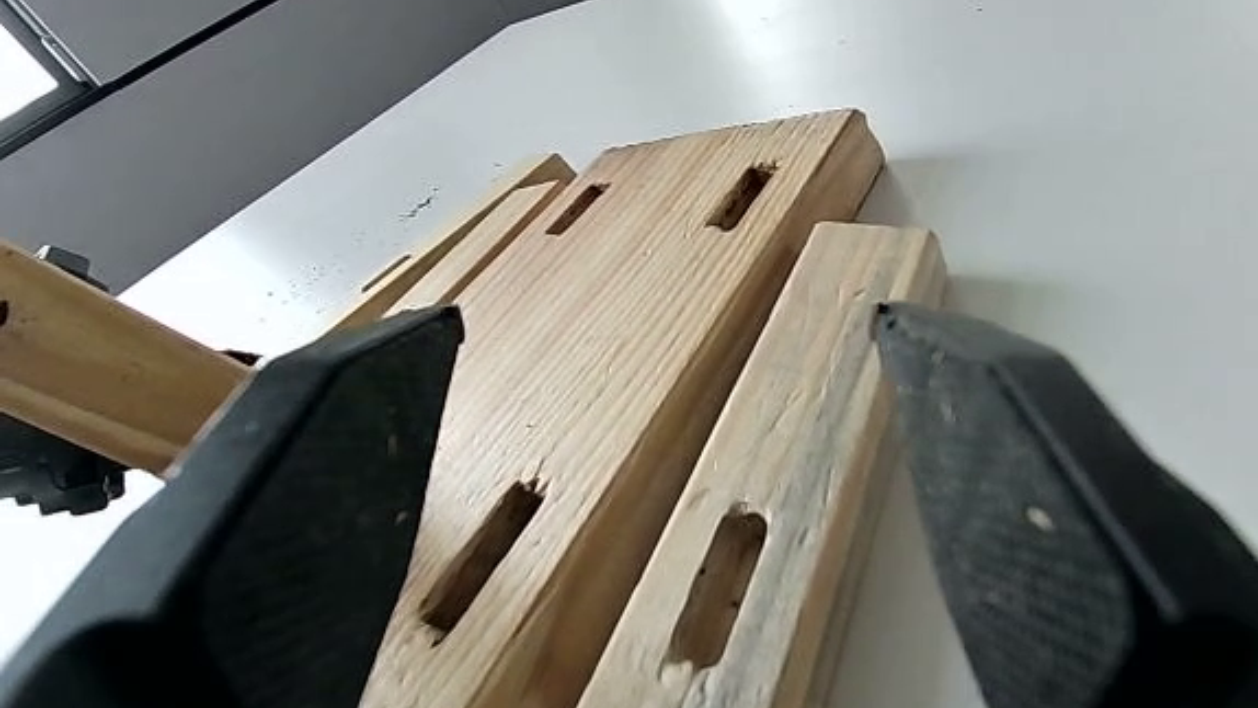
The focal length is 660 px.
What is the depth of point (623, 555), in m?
0.148
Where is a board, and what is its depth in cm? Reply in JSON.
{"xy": [708, 674], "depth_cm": 11.4}
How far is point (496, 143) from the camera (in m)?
0.516
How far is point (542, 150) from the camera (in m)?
0.445
